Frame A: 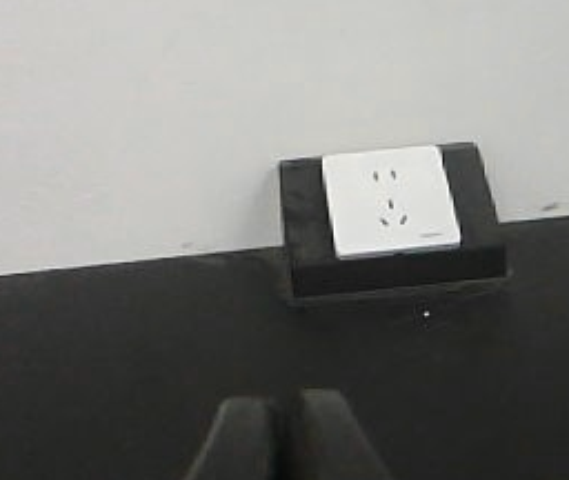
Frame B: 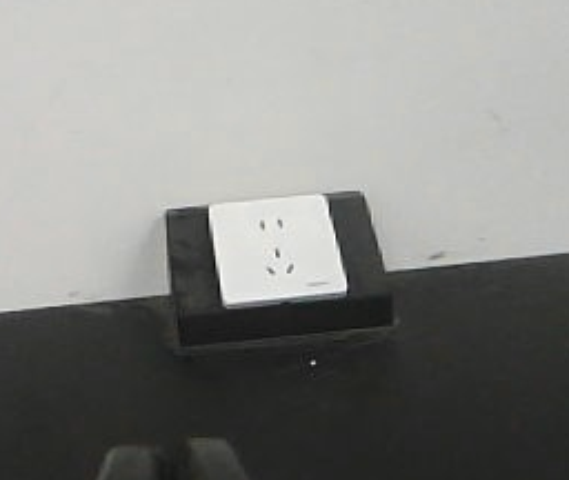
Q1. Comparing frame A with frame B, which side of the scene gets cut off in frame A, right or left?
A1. right

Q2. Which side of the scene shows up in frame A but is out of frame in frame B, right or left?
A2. left

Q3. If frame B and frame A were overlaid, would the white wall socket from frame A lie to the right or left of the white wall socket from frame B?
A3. right

